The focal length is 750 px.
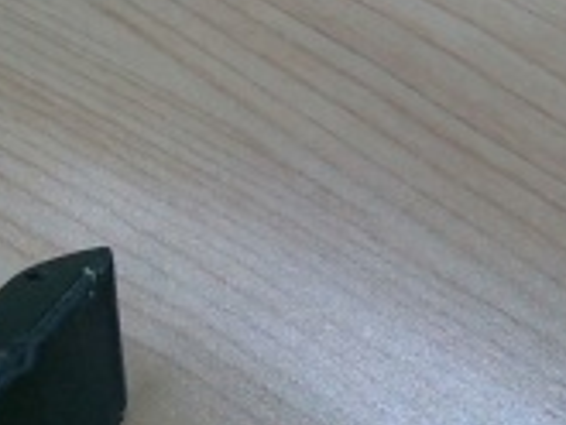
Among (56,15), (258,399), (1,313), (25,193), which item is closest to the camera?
(1,313)

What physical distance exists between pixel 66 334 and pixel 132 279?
0.04m

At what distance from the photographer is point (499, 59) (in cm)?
13.1

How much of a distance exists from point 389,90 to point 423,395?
54 millimetres

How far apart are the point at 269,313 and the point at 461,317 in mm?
28

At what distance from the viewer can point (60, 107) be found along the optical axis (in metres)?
0.13

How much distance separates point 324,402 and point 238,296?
21 millimetres

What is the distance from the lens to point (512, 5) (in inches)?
5.40

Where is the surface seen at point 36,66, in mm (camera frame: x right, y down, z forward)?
(-44, -26, 139)

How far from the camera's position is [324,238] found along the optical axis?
0.12 meters

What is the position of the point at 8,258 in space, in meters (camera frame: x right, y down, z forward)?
(-0.042, 0.007, 0.119)

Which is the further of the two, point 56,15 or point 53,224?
point 56,15

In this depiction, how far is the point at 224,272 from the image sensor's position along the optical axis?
114 millimetres

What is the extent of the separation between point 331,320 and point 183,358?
0.86 inches

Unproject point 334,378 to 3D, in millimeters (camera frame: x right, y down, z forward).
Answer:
(7, 23, 104)

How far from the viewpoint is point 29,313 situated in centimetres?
7.8

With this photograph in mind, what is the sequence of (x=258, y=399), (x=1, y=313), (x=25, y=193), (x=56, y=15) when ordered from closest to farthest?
(x=1, y=313) → (x=258, y=399) → (x=25, y=193) → (x=56, y=15)

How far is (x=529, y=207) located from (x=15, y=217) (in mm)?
82

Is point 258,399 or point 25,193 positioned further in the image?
point 25,193

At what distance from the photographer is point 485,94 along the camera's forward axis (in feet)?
0.42

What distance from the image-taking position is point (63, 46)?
0.462 ft

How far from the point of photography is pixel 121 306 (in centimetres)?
11.3

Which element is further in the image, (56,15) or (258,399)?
(56,15)
